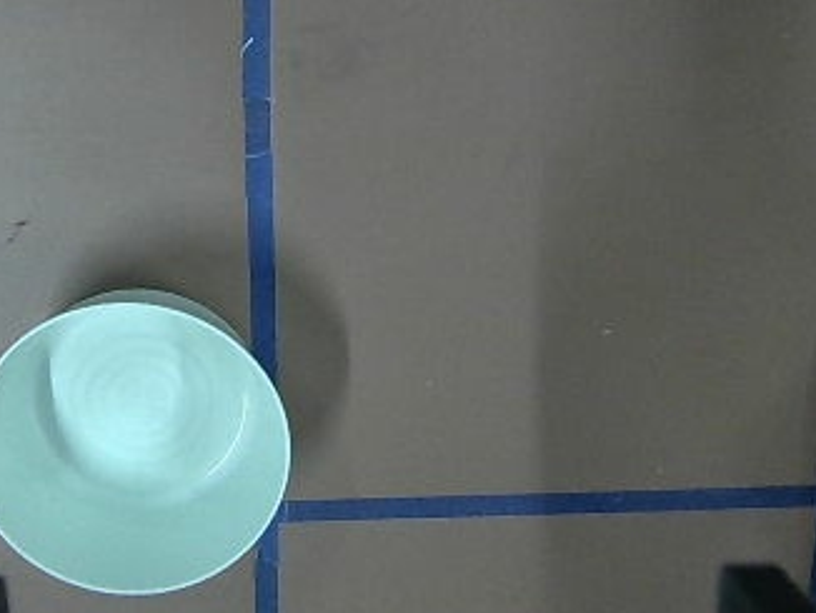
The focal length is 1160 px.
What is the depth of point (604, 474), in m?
0.482
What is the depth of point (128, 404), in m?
0.471
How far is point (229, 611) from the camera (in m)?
0.498
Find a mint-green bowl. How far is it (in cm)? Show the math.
Location: (128, 451)
Opposite edges: (45, 323), (212, 573)
Size in pixels = sqrt((212 - 45)^2 + (573 - 323)^2) = 301 px
True size: about 11.6 cm
Depth = focal length * true size / size in pixels = 1160 * 11.6 / 301 = 44.7 cm
